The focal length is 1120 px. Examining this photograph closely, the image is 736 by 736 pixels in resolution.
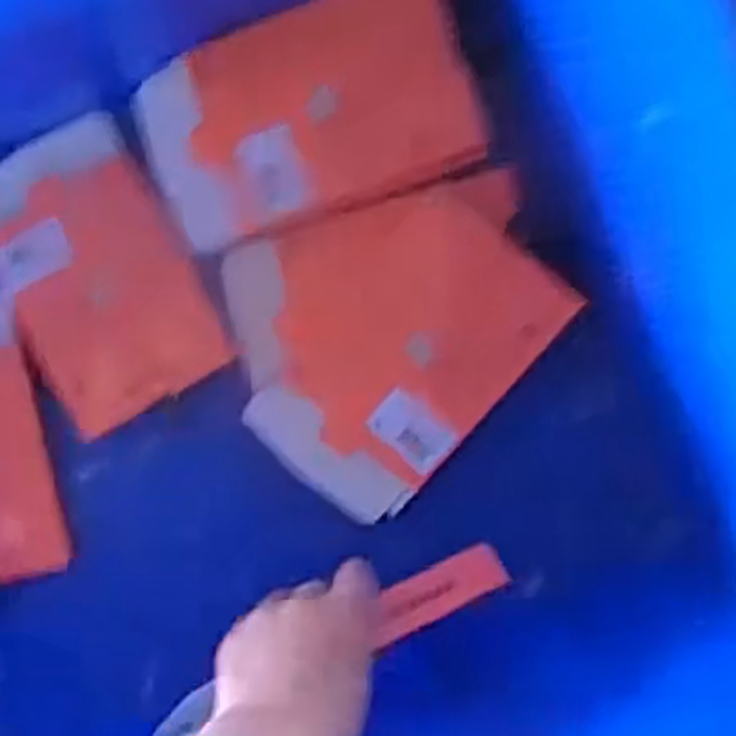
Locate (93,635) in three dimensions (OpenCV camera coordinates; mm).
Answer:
(-206, 201, 815)

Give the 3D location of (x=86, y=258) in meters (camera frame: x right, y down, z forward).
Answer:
(-0.208, -0.081, 0.804)

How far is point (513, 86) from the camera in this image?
0.743m

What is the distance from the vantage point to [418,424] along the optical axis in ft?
2.588

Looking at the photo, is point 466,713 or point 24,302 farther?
point 24,302

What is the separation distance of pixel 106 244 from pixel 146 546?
0.747 feet

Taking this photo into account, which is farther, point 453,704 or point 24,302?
point 24,302

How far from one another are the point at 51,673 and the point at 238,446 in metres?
0.224

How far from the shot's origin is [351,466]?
795 mm

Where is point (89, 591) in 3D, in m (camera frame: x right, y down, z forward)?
(-0.208, 0.168, 0.813)

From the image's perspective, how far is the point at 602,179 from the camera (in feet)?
2.211

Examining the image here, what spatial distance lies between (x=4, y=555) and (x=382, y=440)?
292mm

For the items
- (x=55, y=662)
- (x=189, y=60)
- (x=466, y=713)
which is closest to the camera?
(x=466, y=713)

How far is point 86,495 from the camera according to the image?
81.3cm

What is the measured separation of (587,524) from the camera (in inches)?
33.39

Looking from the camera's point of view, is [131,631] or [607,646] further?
[131,631]

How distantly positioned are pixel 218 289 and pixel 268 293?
36 mm

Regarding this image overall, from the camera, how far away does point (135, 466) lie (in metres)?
0.823

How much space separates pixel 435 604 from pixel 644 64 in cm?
31.8

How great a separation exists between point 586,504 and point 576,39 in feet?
1.171

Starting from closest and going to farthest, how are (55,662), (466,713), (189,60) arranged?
1. (466,713)
2. (189,60)
3. (55,662)

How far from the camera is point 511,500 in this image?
0.823 m

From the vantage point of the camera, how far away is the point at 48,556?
0.807 metres
